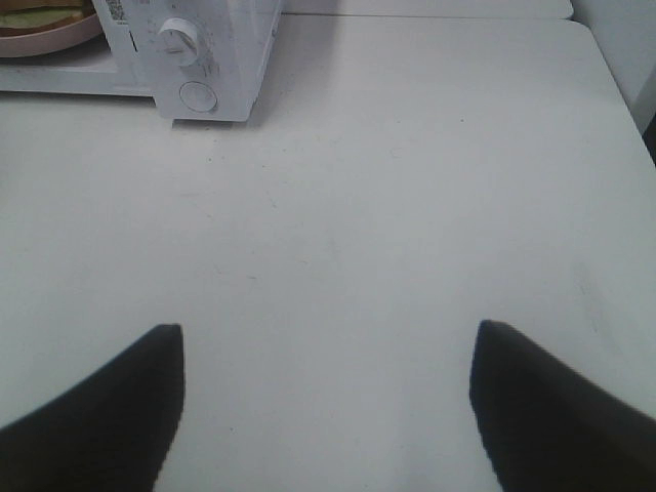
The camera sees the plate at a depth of 0.52 meters.
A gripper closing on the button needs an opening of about 0.04 meters.
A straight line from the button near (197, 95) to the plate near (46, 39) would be 0.16 meters long.
